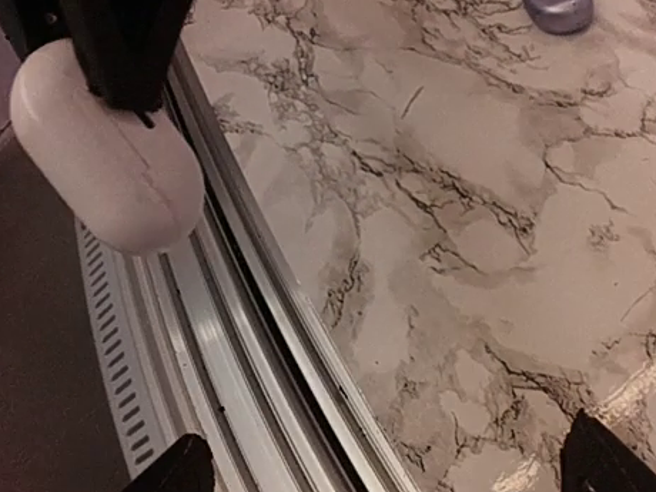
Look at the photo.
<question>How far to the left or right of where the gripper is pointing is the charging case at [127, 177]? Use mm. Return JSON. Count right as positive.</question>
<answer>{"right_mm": -61}</answer>
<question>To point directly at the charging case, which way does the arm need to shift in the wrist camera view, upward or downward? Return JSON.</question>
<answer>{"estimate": "up"}</answer>
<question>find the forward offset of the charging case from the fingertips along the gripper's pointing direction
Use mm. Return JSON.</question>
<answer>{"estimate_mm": 41}</answer>
